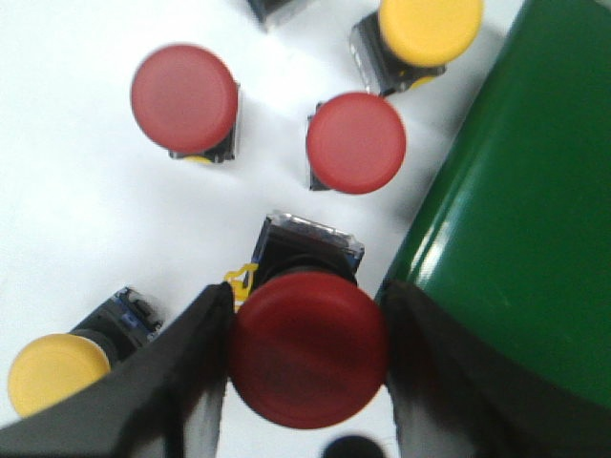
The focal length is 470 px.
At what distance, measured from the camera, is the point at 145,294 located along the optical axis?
9.82 inches

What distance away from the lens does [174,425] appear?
0.246 ft

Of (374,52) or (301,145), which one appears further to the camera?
(301,145)

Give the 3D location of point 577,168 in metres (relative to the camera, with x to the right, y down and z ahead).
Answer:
(0.109, -0.016, 0.189)

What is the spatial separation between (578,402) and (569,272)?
0.463 feet

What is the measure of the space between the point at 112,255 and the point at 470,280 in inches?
6.99

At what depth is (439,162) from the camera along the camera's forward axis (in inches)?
9.94

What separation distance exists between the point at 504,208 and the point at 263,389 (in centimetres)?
12.5

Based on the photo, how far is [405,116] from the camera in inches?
9.87

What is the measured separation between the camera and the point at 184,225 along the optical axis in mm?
248

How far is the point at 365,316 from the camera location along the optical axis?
0.372 ft

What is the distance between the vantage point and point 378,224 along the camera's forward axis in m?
0.254

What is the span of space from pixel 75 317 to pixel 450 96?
0.751ft

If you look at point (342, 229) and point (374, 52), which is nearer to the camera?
point (374, 52)

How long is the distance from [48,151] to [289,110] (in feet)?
0.412

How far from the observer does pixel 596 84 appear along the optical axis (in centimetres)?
18.7

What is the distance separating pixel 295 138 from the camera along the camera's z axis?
25.0 cm

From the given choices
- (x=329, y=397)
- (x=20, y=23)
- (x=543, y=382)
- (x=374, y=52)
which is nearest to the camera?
(x=543, y=382)

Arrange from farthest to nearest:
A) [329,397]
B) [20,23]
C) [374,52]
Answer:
[20,23], [374,52], [329,397]

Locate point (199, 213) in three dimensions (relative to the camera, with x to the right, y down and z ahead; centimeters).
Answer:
(-5.7, 0.3, 24.9)

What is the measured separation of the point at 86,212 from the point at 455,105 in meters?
0.202

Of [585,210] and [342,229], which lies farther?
[342,229]

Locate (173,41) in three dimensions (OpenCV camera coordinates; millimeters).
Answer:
(-68, -85, 242)
